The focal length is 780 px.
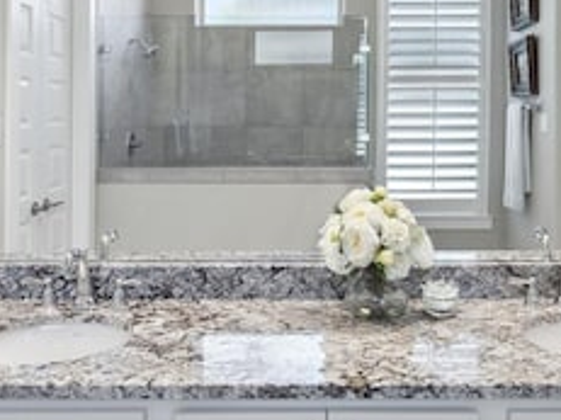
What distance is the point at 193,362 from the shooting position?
1.62 meters

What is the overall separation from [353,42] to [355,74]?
9cm

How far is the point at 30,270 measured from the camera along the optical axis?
2147mm

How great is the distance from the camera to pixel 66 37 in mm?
2154

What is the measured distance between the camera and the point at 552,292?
2091mm

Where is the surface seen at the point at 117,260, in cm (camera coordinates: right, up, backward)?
(-44, -13, -215)

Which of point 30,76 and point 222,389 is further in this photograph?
point 30,76

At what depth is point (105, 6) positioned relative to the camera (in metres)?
2.12

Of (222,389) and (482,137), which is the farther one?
(482,137)

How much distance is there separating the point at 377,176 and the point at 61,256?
2.90ft

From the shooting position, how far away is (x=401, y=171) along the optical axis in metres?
2.13

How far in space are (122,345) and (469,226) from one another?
3.19 ft

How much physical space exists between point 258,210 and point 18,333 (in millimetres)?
675

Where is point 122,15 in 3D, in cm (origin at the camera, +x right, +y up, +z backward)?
(-43, 54, -211)

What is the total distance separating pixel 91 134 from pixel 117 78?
0.17 meters

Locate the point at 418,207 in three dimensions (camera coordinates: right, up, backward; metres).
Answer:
(0.38, 0.01, -2.13)

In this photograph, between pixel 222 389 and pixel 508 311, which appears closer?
pixel 222 389

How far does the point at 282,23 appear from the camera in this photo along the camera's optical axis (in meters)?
2.08

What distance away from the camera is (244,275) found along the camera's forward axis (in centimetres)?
212

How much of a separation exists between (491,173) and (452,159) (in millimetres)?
112

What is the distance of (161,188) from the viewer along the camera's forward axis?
214 centimetres
